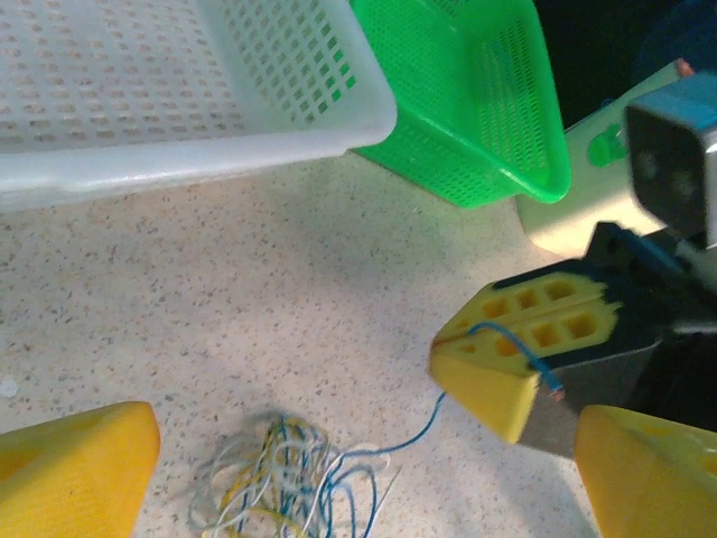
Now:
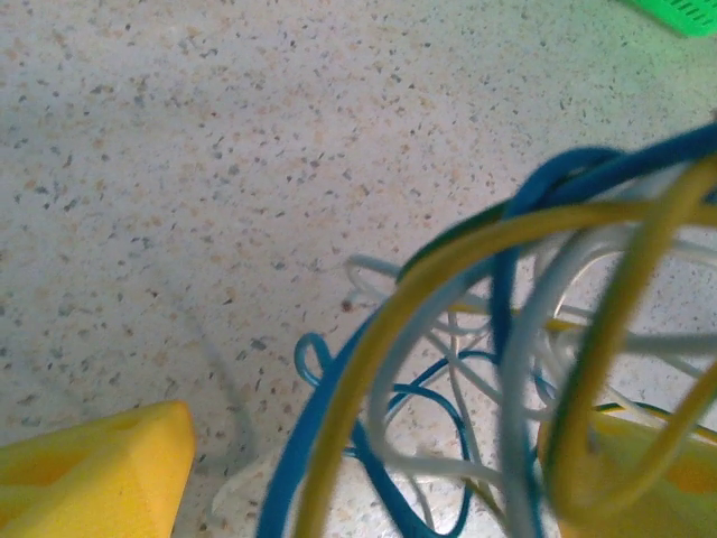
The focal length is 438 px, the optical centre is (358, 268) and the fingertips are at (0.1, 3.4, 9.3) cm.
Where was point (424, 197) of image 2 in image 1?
[274, 313]
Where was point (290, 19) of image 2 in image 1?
[202, 208]
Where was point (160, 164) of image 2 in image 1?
[120, 295]
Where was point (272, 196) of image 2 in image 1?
[183, 314]
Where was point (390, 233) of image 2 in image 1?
[252, 335]
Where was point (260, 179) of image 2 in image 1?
[177, 304]
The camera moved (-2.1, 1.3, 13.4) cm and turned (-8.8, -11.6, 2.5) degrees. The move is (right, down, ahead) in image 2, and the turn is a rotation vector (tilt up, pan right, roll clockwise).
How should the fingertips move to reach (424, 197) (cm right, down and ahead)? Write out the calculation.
Same point in image 1: (274, 313)
Lens distortion: small
With the camera's turn undone = (274, 313) rotated by (8.8, 11.6, -2.5) degrees = (365, 247)
Shift in x = 365 - 424 = -59 px
Pixels from centre = 365 - 358 = 7 px
Depth = (focal length * move right - pixels from centre * move ahead) / shift = (438 * (-2.1) - 7 * 13.4) / (-59) = (-919.8 - 93.8) / (-59) = -1013.6 / (-59) = 17.2 cm
Right of the camera = (x - centre x) * depth / focal length = (424 - 358) * 17.2 / 438 = 2.6 cm
Down from the camera = (y - centre y) * depth / focal length = (197 - 268) * 17.2 / 438 = -2.8 cm
From the fingertips = (right, down, depth) - fingertips = (2.6, -2.8, 17.2) - (0.1, 3.4, 9.3) = (2.5, -6.2, 7.9) cm
Would the fingertips close on that exact spot? no
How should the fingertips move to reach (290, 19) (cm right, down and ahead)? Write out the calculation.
Same point in image 1: (202, 208)
Lens distortion: small
With the camera's turn undone = (202, 208) rotated by (8.8, 11.6, -2.5) degrees = (289, 147)
Shift in y = 147 - 19 = 128 px
Pixels from centre = 147 - 268 = -121 px
Depth = (focal length * move down - pixels from centre * move ahead) / shift = (438 * 1.3 - (-121) * 13.4) / 128 = (569.4 - (-1621.4)) / 128 = 2190.8 / 128 = 17.1 cm
Right of the camera = (x - centre x) * depth / focal length = (290 - 358) * 17.1 / 438 = -2.7 cm
Down from the camera = (y - centre y) * depth / focal length = (19 - 268) * 17.1 / 438 = -9.7 cm
From the fingertips = (right, down, depth) - fingertips = (-2.7, -9.7, 17.1) - (0.1, 3.4, 9.3) = (-2.8, -13.1, 7.8) cm
Would the fingertips close on that exact spot? no
